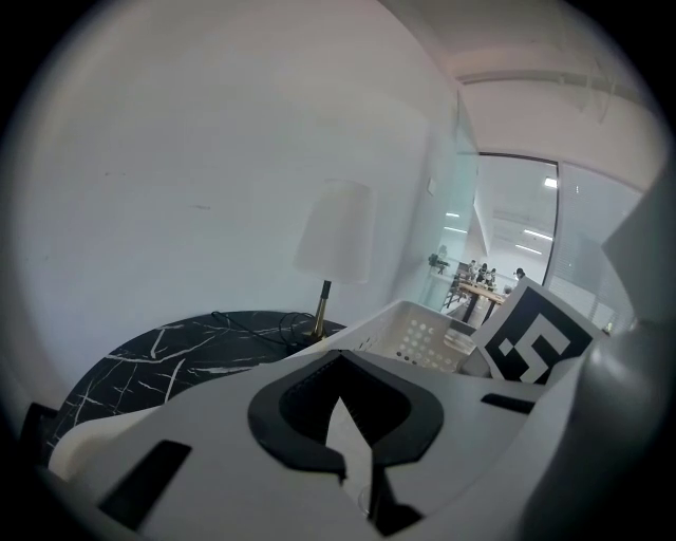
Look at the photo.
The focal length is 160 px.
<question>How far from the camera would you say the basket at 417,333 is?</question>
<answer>9.3 inches</answer>
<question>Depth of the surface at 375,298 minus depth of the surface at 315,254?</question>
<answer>23.0 inches</answer>
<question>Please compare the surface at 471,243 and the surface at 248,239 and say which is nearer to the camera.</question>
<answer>the surface at 248,239</answer>
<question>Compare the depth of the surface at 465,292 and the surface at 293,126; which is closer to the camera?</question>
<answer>the surface at 293,126</answer>
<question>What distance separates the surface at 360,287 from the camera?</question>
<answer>29.8 inches</answer>
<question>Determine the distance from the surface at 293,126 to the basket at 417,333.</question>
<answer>23.8 inches</answer>
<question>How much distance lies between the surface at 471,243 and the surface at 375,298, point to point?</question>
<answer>141.4 inches</answer>
